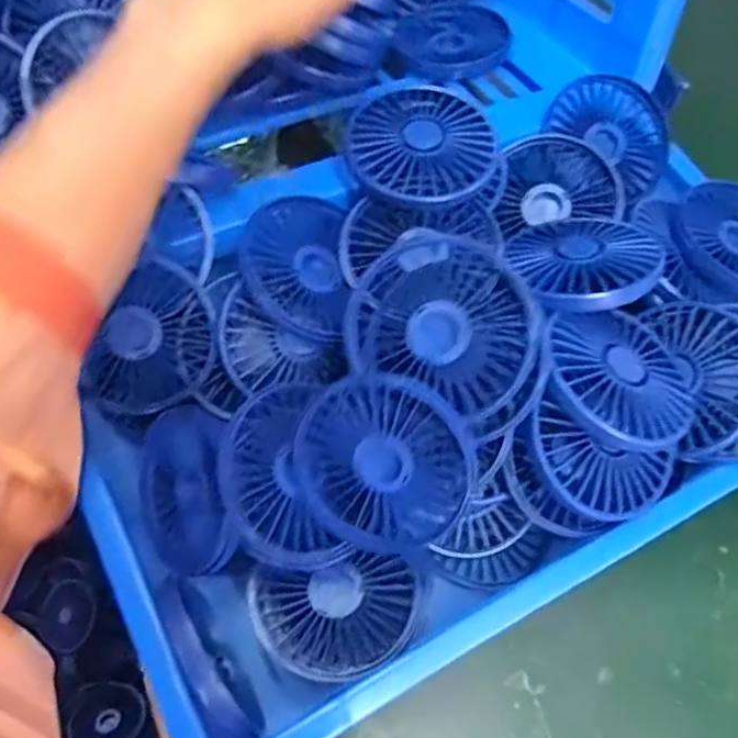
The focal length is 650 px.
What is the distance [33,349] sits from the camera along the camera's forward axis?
24.6 centimetres

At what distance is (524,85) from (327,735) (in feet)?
1.36

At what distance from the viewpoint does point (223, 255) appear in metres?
0.37

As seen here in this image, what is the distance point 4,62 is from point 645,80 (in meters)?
0.40

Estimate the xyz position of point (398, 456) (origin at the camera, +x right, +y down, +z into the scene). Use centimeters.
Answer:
(1.4, 4.1, 30.7)

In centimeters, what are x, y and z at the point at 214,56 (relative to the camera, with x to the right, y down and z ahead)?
(-6.5, -13.1, 27.4)

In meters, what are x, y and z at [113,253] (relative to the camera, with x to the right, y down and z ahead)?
(-0.105, -0.048, 0.267)

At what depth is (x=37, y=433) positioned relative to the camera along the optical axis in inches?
10.81

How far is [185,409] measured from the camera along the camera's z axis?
0.36m

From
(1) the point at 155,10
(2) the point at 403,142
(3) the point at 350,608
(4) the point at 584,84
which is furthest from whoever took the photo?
(4) the point at 584,84

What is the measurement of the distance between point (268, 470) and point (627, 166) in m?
0.31

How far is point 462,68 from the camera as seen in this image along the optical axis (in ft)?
1.53

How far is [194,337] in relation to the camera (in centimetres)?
36.8

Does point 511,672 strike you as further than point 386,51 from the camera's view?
No

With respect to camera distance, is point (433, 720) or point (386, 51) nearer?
point (433, 720)

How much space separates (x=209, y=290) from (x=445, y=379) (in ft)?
0.47

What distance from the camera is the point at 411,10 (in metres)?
0.51

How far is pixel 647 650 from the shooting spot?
0.38 meters

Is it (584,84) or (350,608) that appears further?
(584,84)

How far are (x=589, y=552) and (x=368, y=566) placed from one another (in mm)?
114

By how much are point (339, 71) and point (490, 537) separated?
0.32 meters

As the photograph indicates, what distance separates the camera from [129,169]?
0.26 metres

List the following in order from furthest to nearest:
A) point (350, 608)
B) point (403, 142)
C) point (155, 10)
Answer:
point (403, 142), point (350, 608), point (155, 10)
